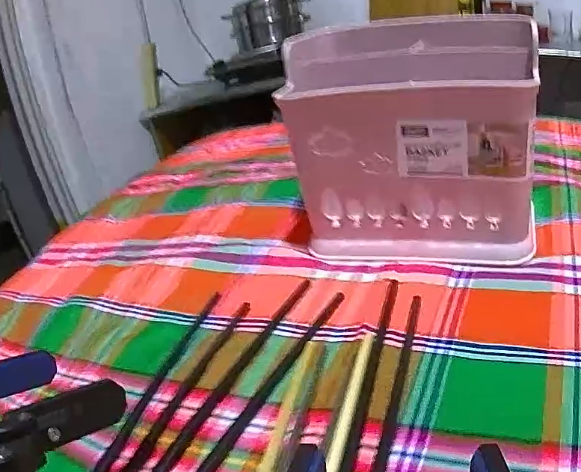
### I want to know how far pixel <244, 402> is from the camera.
20.7 cm

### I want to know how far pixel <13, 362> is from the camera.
20.7 cm

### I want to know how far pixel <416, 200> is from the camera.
26.1 cm

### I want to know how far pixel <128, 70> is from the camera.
143.6 cm

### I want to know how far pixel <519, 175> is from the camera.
22.7 cm

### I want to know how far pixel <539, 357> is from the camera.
17.9 cm

